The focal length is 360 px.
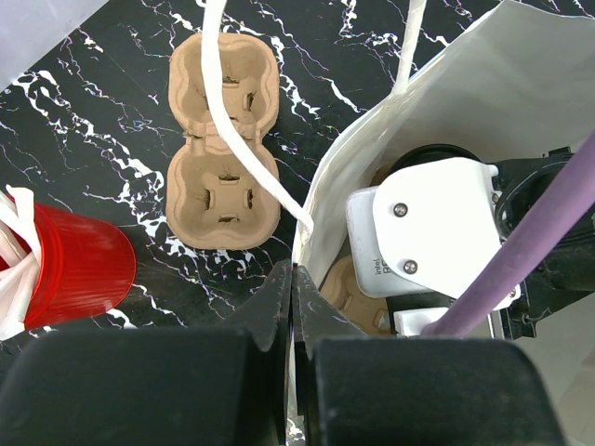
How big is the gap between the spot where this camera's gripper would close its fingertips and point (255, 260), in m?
0.258

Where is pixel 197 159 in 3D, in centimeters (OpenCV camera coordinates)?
(-10.0, -6.6, 35.6)

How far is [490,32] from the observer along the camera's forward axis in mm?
180

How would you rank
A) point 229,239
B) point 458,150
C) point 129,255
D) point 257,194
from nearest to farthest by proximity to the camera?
point 458,150, point 229,239, point 257,194, point 129,255

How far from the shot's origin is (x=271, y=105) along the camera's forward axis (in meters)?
0.355

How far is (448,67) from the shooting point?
206 mm

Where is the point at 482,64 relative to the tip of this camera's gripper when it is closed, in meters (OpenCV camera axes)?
(0.104, -0.110, 0.052)

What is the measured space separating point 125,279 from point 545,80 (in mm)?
389

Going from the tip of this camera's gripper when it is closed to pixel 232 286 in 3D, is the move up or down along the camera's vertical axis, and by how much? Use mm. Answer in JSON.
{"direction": "down", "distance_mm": 47}

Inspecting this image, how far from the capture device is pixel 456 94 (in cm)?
22.9

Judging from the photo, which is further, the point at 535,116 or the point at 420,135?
the point at 420,135

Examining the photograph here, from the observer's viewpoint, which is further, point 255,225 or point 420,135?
point 255,225

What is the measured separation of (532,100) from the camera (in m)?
0.213

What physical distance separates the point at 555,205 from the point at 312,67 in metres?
0.407

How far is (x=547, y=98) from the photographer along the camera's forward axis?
0.207 metres

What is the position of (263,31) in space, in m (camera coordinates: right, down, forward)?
(-0.043, -0.237, 0.437)

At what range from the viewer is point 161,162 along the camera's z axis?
0.413 metres

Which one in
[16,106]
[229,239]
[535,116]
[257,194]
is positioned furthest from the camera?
[16,106]

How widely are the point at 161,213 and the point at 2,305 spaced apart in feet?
0.618

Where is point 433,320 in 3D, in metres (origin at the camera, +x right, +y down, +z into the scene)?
(0.047, 0.032, 0.125)

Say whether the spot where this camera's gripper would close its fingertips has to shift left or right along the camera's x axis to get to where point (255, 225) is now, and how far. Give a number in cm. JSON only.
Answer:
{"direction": "left", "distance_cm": 4.1}

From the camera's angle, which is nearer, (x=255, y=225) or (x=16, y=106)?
(x=255, y=225)

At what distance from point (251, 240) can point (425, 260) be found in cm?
23.3

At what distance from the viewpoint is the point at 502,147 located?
0.262m

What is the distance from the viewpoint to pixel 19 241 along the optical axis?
0.301 meters

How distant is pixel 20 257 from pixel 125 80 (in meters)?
0.235

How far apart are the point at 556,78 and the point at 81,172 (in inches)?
17.44
